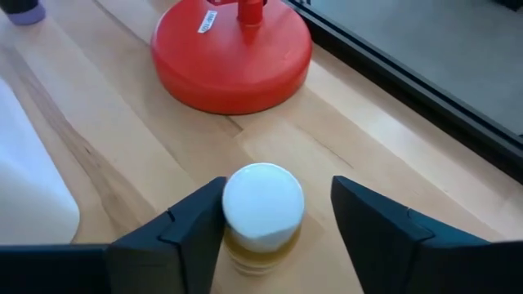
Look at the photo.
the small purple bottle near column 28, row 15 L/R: left
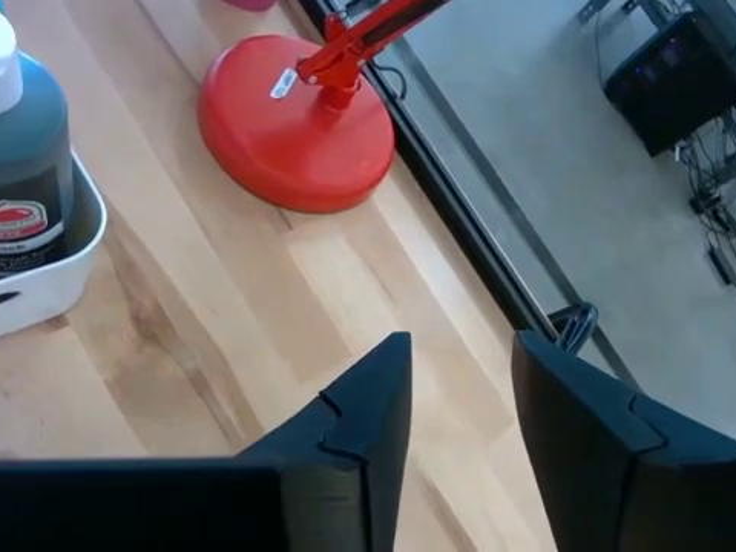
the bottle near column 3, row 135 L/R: left
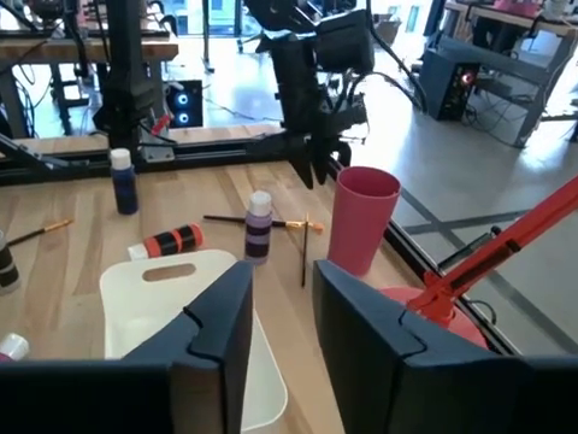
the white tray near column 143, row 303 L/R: left
